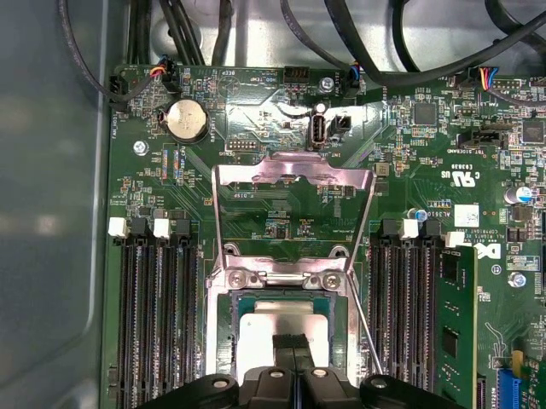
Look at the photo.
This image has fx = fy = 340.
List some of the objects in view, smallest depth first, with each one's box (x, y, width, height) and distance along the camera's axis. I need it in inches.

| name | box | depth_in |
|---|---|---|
| black cable | [280, 0, 69, 71] | 4.9 |
| black cable | [324, 0, 222, 87] | 4.9 |
| green motherboard | [101, 66, 445, 343] | 6.2 |
| blue connector | [498, 369, 23, 40] | 6.5 |
| black memory slot | [116, 244, 17, 165] | 6.5 |
| black cable | [486, 88, 60, 19] | 6.6 |
| silver cylindrical capacitor | [504, 187, 28, 17] | 6.6 |
| black memory slot | [414, 247, 14, 142] | 6.6 |
| black memory slot | [179, 246, 18, 137] | 6.6 |
| black square chip | [414, 103, 23, 22] | 6.9 |
| black square chip | [522, 121, 23, 23] | 6.9 |
| black cable | [392, 0, 29, 72] | 7.1 |
| black cable | [171, 0, 35, 66] | 7.2 |
| black cable | [160, 0, 32, 65] | 7.2 |
| black cable | [212, 0, 21, 66] | 7.4 |
| black cable | [137, 0, 14, 65] | 7.4 |
| black cable | [127, 0, 11, 64] | 7.5 |

